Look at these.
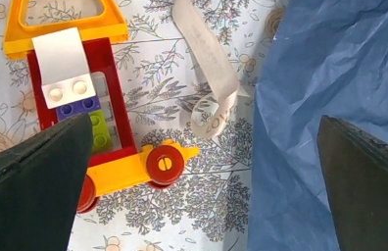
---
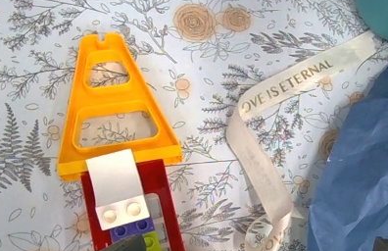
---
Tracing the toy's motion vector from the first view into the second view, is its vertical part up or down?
down
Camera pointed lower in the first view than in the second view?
yes
